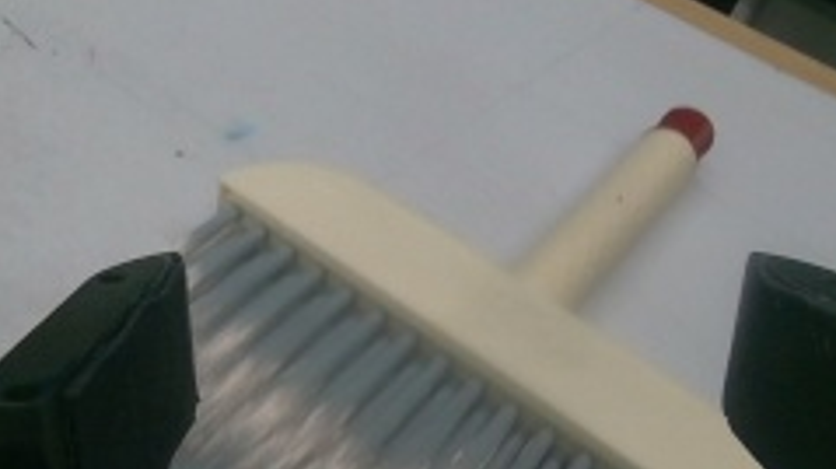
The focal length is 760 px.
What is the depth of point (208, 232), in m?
0.192
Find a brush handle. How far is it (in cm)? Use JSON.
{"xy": [568, 260], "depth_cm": 21.7}
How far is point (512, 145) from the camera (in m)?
0.283
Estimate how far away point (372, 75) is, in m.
0.294
